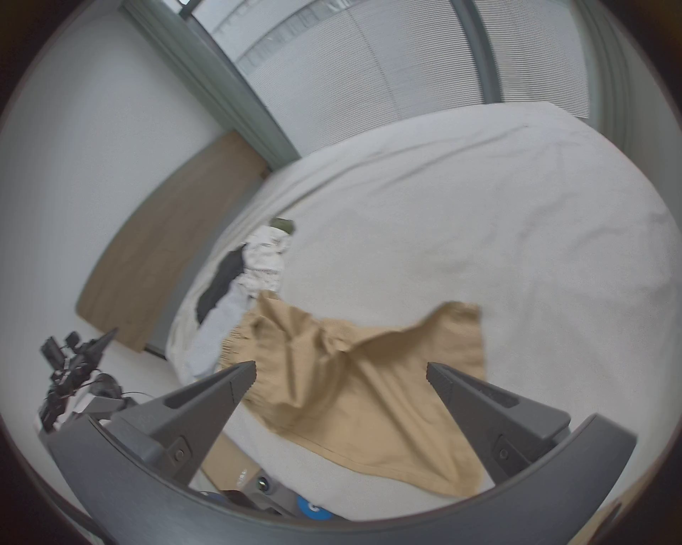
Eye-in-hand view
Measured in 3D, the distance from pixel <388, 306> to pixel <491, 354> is 0.166 m.
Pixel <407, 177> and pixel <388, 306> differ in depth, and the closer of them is pixel <388, 306>.
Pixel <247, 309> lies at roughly 0.478 m from the camera.
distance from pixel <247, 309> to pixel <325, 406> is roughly 0.348 m
